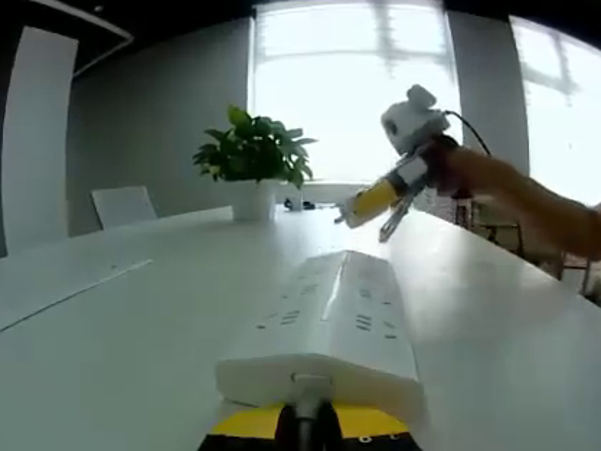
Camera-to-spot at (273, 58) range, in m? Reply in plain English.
The depth of the spot at (273, 58) is 2.56 m.
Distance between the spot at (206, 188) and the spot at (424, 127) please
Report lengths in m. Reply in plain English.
The straight-line distance between the spot at (206, 188) and the spot at (424, 127) is 2.48 m.
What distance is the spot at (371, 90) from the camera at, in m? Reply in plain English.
The spot at (371, 90) has a depth from the camera of 2.44 m.
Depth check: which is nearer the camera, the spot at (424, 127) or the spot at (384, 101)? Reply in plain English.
In this photo, of the spot at (424, 127) and the spot at (384, 101), the one closer to the camera is the spot at (424, 127).
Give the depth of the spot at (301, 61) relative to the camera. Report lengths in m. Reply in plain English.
Relative to the camera, the spot at (301, 61) sits at a depth of 2.51 m.
